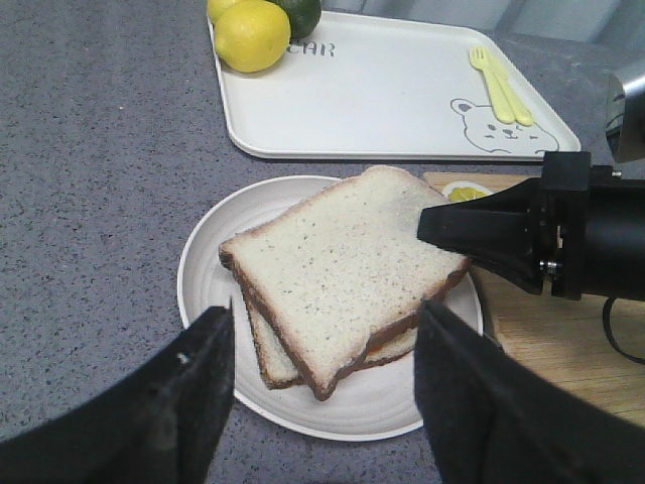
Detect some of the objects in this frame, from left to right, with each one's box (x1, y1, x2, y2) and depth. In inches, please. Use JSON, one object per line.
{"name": "white plate", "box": [177, 175, 483, 441], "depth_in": 11.6}
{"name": "yellow lemon", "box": [215, 0, 290, 73], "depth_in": 18.4}
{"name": "white tray", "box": [215, 11, 580, 162], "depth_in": 21.3}
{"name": "wooden cutting board", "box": [424, 172, 645, 427], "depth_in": 13.6}
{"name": "yellow knife", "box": [469, 46, 515, 124], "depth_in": 25.2}
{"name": "yellow knife", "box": [482, 47, 534, 126], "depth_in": 22.3}

